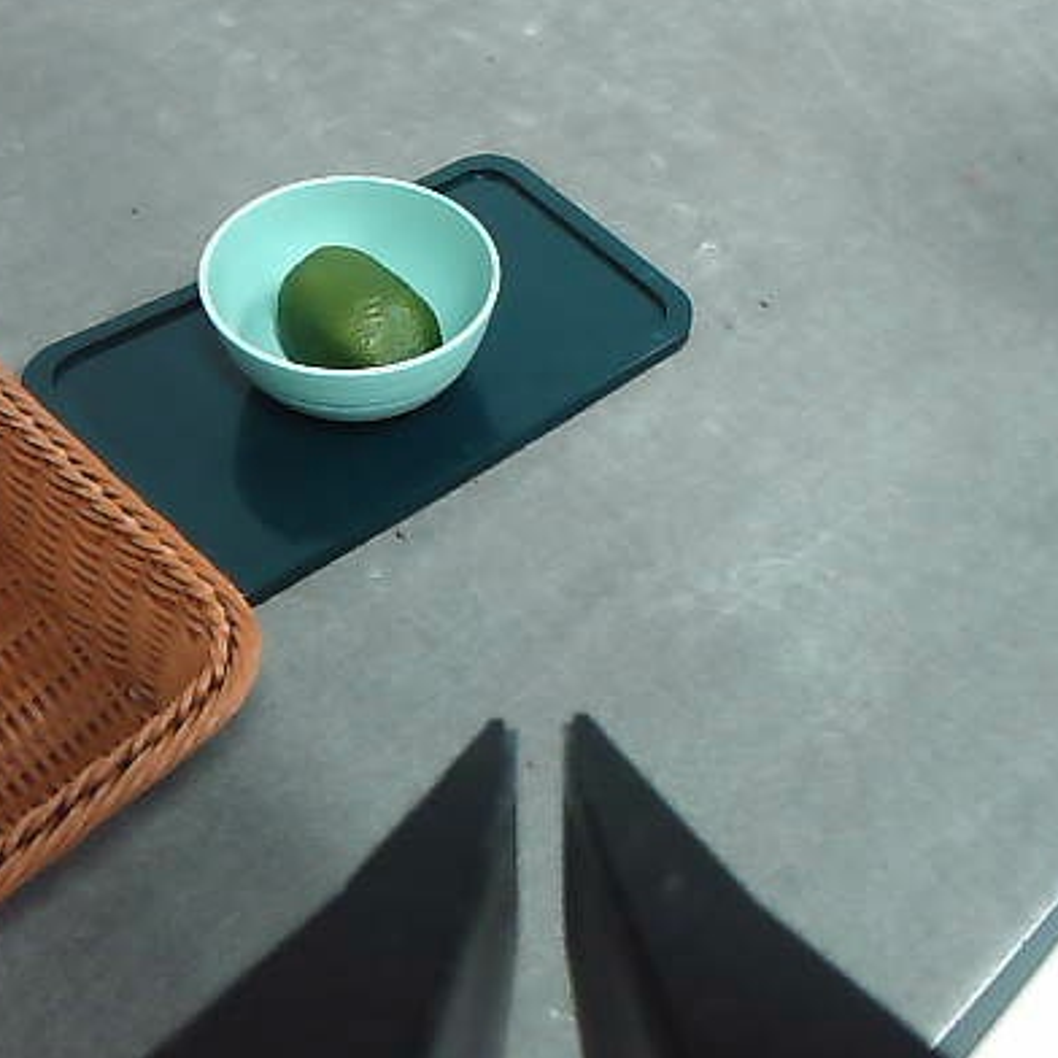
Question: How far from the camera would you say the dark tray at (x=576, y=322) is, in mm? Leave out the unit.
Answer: 556

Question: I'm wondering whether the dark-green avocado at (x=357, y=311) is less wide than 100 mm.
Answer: Yes.

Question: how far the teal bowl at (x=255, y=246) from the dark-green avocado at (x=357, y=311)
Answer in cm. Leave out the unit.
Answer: 5.8

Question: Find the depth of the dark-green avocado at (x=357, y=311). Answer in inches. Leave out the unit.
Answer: 19.2

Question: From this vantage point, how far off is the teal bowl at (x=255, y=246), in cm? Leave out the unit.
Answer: 50.9

